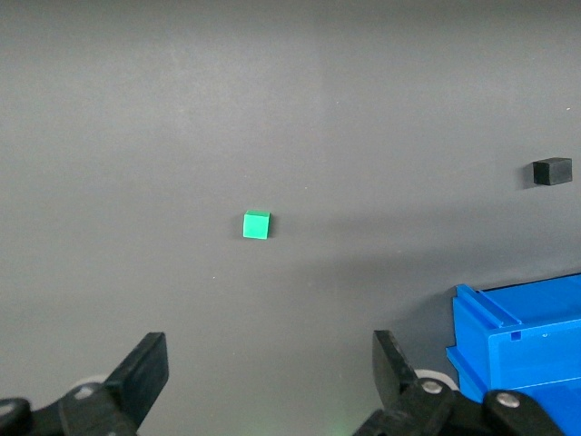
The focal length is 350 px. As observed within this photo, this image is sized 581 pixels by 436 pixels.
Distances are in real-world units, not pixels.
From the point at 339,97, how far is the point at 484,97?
221 mm

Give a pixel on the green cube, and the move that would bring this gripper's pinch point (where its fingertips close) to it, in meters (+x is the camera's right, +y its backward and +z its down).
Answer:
[258, 225], offset (-0.044, -0.379, -0.056)

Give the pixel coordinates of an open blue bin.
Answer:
(517, 341)

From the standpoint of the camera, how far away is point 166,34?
0.505 meters

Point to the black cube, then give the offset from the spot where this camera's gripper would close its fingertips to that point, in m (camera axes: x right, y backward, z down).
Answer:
[551,171], offset (0.403, -0.366, -0.139)

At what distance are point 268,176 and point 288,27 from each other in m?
0.217

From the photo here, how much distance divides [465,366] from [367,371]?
0.531 ft

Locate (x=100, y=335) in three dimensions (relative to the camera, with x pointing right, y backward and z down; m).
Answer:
(-0.334, -0.604, 0.197)

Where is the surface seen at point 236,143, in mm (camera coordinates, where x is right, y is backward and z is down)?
(-87, -540, -121)

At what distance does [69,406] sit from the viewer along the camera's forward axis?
100mm

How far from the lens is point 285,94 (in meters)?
0.526

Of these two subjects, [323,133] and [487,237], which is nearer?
[323,133]

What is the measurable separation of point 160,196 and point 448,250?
47.5cm

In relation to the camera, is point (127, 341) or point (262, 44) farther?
point (127, 341)

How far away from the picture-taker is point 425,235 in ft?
1.883

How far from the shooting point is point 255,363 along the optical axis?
0.619 m

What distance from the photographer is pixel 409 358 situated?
62.0 centimetres

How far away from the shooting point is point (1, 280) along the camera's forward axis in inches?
22.83

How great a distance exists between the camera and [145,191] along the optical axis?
0.553 m
